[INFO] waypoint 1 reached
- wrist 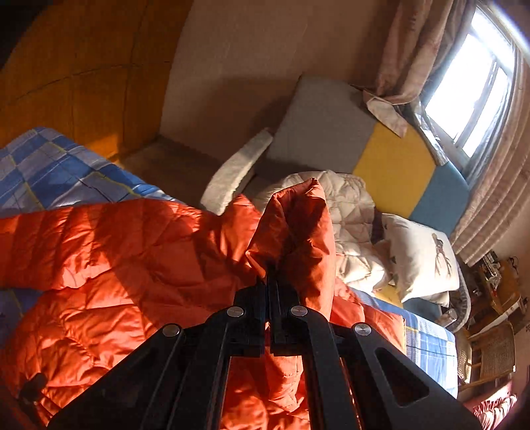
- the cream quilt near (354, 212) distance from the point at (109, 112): 1.36 m
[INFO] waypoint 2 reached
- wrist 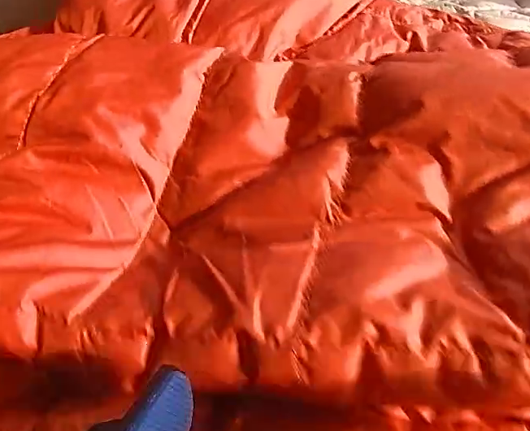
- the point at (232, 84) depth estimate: 0.19 m
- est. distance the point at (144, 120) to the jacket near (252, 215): 0.06 m
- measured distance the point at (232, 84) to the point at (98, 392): 0.12 m
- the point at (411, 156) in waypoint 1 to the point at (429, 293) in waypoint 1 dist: 0.59 m
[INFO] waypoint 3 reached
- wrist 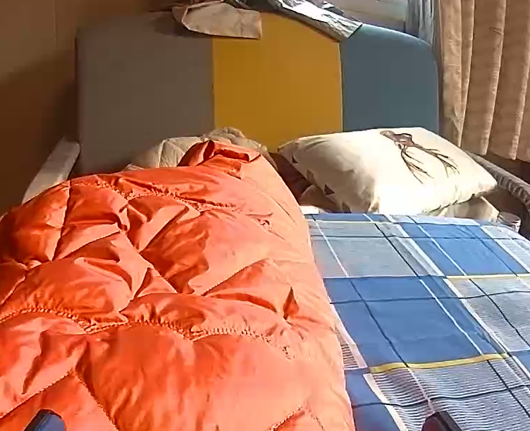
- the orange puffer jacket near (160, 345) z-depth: 0.18 m
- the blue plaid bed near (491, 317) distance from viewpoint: 0.45 m
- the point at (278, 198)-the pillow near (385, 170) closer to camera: the point at (278, 198)
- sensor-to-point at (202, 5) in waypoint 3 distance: 1.15 m
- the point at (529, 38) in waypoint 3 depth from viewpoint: 1.36 m
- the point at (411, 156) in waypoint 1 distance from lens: 0.72 m
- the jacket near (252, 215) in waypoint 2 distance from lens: 0.15 m
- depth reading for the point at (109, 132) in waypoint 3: 1.12 m
